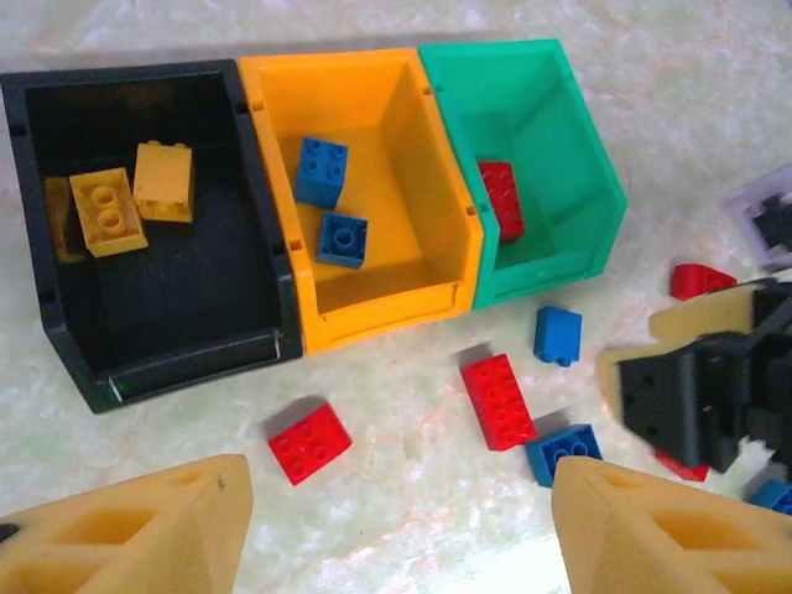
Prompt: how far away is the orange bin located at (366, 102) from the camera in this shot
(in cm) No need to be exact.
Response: Roughly 36 centimetres.

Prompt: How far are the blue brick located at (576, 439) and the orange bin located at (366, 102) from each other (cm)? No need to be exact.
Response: Roughly 29 centimetres.

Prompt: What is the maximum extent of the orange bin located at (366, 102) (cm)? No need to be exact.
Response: Roughly 18 centimetres.

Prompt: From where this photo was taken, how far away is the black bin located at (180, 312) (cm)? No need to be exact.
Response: Roughly 32 centimetres.

